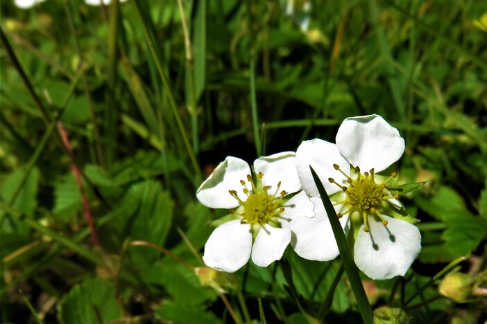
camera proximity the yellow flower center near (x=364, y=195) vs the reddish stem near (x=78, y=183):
yellow flower center
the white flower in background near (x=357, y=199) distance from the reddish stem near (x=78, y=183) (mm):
65
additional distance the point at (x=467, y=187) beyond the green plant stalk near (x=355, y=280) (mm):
80
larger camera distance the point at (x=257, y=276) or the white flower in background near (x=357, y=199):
point at (x=257, y=276)
